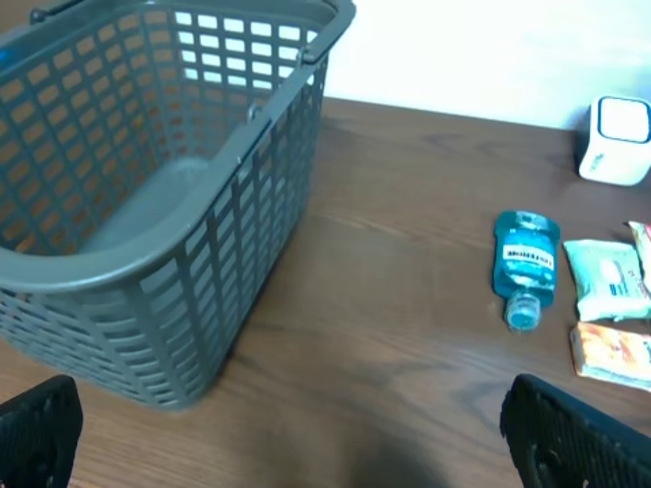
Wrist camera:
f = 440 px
grey basket (x, y) ... (163, 324)
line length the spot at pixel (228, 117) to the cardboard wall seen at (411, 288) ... not in frame
the spot at pixel (252, 258) depth (from camera) ... 0.40 metres
